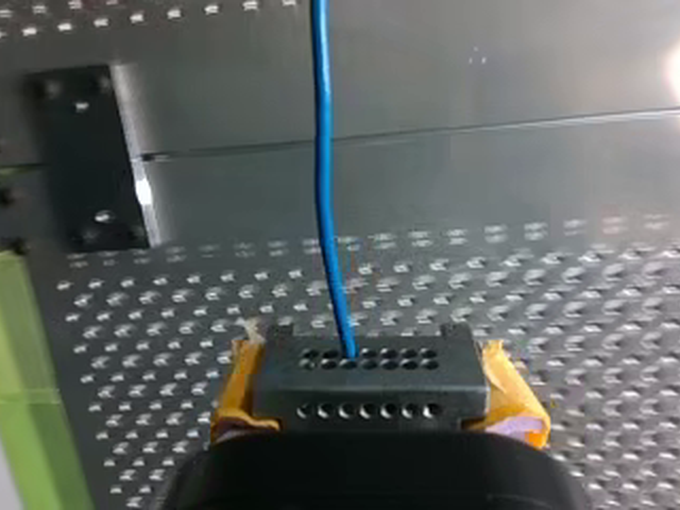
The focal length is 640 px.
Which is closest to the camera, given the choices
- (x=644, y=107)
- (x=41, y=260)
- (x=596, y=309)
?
(x=644, y=107)

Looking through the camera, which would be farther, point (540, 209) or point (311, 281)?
point (311, 281)

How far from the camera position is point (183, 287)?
0.372 m

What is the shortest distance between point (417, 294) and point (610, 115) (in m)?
0.133

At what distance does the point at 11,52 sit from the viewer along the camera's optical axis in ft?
1.135

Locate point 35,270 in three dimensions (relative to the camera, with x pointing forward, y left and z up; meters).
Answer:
(0.381, 0.178, -0.009)

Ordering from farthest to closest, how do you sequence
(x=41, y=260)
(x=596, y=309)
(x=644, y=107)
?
(x=41, y=260) > (x=596, y=309) > (x=644, y=107)

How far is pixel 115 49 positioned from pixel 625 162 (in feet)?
0.872

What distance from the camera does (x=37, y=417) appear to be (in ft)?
1.347

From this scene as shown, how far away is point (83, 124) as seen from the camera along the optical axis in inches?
13.72

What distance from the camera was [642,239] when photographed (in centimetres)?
32.8

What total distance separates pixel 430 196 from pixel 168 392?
198 millimetres

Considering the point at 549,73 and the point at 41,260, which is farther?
the point at 41,260

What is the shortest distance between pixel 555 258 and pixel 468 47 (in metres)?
0.117

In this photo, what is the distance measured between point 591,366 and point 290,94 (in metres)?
0.220

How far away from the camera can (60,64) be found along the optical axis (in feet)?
1.129

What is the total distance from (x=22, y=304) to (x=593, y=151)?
33.4 centimetres

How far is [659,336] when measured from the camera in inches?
13.42

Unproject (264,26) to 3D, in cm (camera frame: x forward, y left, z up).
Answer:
(32.5, 3.8, 11.4)

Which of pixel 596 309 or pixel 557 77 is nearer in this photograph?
pixel 557 77

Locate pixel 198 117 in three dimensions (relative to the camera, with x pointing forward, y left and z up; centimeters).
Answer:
(34.2, 7.4, 7.2)

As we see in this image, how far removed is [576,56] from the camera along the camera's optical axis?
0.309 m

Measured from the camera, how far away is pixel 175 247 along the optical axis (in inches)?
14.39
